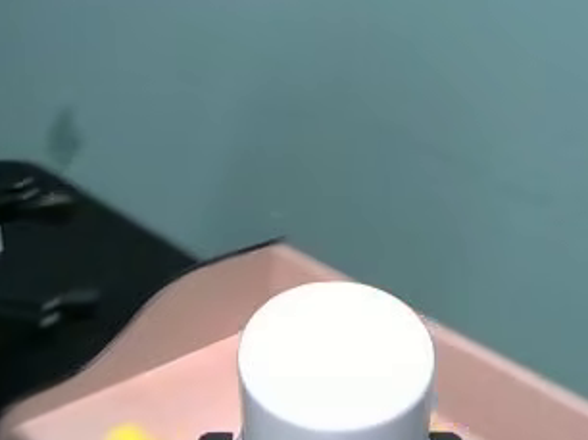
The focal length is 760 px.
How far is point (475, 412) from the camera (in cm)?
38.5
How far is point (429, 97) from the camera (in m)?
0.53
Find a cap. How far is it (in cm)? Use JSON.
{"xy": [335, 356], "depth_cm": 13.1}
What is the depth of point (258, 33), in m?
0.63
